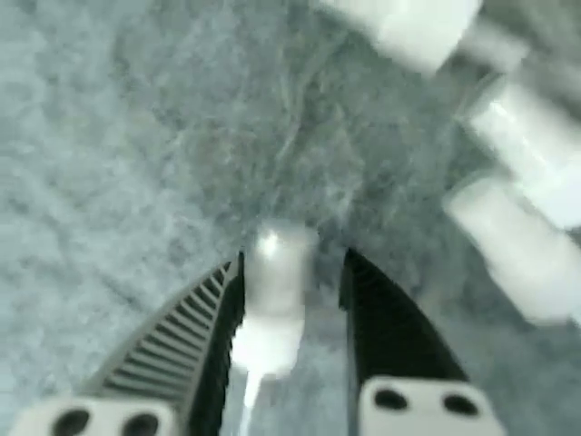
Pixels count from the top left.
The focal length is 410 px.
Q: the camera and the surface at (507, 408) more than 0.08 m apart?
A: Yes.
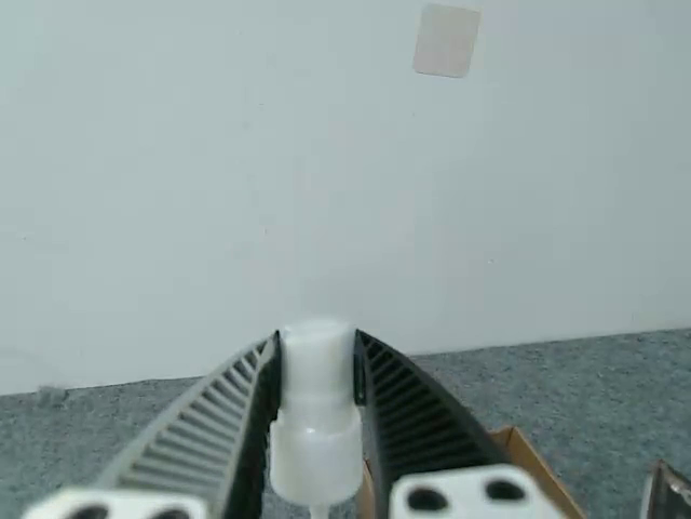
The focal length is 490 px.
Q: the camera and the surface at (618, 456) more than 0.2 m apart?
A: Yes.
